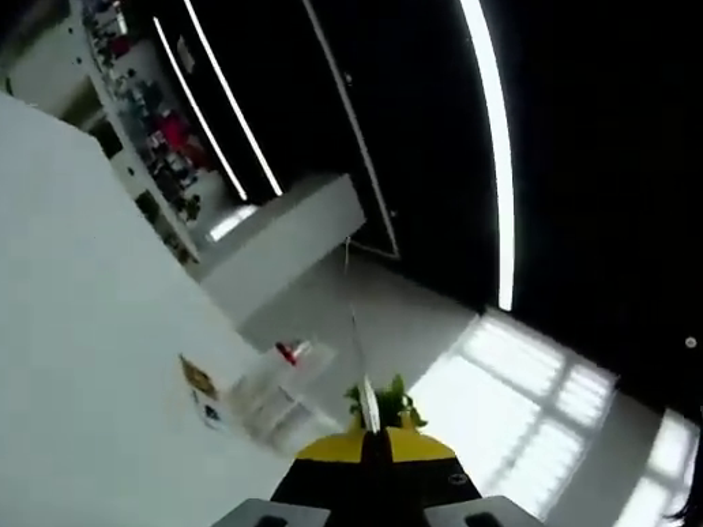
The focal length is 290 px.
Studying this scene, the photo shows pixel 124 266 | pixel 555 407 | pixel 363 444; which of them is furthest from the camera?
pixel 555 407

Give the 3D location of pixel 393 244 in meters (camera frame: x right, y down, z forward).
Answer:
(0.523, -0.244, 3.640)

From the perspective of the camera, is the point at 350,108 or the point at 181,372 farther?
the point at 350,108

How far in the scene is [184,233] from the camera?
247.8 cm

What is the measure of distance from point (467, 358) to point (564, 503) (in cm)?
173.2

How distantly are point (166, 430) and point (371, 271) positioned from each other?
383.8 cm

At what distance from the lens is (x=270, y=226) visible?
9.480 feet

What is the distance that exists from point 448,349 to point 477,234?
46.01 inches

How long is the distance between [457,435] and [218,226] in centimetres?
559.8

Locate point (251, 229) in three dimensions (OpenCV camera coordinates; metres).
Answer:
(-1.082, -0.384, 2.992)

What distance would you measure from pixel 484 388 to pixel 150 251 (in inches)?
104.73

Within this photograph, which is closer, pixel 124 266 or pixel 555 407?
pixel 124 266

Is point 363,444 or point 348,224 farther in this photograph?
point 348,224

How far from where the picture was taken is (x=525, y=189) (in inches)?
74.59

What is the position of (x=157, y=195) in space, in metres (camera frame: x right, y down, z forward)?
(-1.700, -0.644, 2.073)

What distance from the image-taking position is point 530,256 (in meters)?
2.21

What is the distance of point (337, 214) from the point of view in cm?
332.5

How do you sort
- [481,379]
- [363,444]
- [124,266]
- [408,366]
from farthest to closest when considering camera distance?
[408,366]
[481,379]
[124,266]
[363,444]

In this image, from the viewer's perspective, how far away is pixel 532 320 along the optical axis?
8.327 feet

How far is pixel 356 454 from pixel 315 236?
3202 millimetres

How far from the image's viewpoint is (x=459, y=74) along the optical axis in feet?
5.54

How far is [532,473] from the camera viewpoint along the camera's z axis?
1.51 metres

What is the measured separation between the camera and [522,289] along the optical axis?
8.140ft
